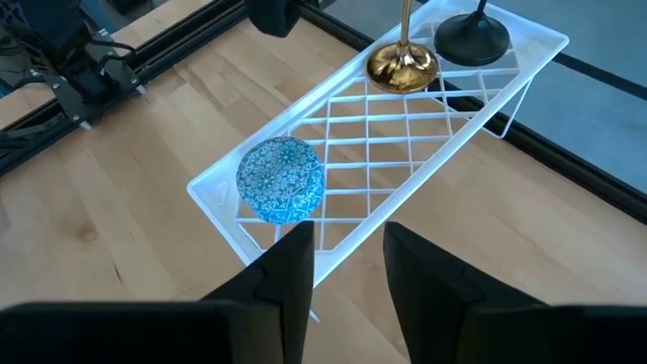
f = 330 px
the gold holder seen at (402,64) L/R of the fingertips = right
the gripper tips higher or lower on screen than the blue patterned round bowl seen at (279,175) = lower
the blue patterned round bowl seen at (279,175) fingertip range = 13.0 cm
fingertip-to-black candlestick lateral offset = right: 13.0 cm
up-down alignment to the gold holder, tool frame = up: 5.0 cm
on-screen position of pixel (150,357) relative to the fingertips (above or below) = below
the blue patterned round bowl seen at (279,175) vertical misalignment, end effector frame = down: 2.2 cm
